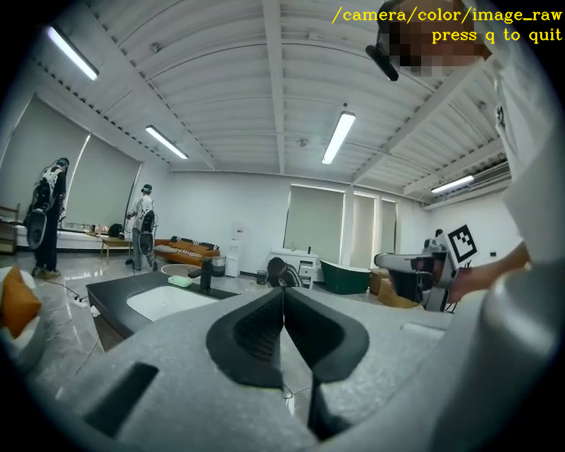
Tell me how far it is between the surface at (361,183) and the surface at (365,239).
1.6m

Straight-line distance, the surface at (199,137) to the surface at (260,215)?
2.4m

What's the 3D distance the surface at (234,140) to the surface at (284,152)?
1.1m

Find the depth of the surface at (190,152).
3.0m

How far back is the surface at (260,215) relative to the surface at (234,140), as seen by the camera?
1.1m

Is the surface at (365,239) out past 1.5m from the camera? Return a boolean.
true

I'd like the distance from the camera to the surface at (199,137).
2.3m

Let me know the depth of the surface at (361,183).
3.3m

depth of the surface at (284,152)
2.8m

